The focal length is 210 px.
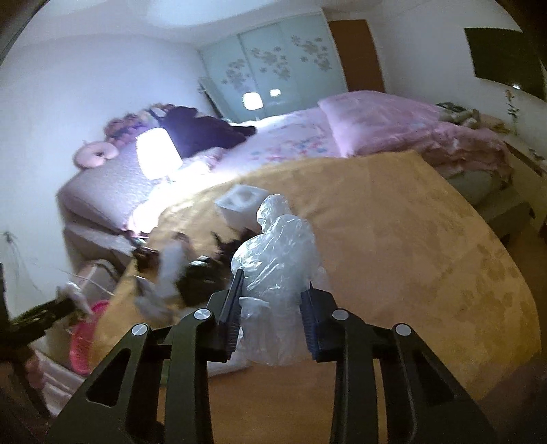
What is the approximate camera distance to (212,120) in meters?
1.472

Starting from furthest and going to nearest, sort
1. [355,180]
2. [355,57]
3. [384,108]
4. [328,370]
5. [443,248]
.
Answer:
[355,57] > [384,108] > [355,180] > [443,248] > [328,370]

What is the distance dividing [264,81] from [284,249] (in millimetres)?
3712

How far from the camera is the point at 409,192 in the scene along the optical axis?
0.932 ft

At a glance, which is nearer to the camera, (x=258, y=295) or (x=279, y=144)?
(x=258, y=295)

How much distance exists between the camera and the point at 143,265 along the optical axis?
11.25 inches

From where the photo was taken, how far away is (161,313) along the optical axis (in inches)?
8.16

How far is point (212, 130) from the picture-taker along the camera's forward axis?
1.441m

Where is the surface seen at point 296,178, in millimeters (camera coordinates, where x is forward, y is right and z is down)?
(416, 50, -93)

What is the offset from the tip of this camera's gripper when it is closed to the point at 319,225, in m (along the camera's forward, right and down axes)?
(0.156, 0.064, -0.035)

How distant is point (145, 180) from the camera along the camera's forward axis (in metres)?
1.119

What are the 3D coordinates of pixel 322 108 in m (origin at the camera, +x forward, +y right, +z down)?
(1.689, 0.466, -1.074)

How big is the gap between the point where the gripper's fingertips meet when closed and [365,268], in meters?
0.129

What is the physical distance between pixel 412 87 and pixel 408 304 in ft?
12.111

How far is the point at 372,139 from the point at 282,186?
0.418 m

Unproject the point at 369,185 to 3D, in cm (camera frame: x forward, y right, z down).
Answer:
(32.9, 16.7, -6.7)

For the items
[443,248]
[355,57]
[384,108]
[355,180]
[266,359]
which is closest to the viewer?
[266,359]

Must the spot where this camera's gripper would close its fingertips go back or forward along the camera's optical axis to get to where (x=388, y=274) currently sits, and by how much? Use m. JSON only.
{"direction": "forward", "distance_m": 0.064}

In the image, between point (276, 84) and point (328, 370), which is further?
point (276, 84)

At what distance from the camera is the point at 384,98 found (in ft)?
3.780

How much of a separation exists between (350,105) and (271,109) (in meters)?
2.484

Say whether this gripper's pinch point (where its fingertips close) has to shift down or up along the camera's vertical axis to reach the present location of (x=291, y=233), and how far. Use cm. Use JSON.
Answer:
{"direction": "up", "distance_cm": 3.1}

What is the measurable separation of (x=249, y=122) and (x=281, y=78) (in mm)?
1460

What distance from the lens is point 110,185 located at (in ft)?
3.047

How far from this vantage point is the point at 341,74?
2694mm

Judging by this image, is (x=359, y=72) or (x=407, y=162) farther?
(x=359, y=72)

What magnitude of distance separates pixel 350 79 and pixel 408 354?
3.896 metres
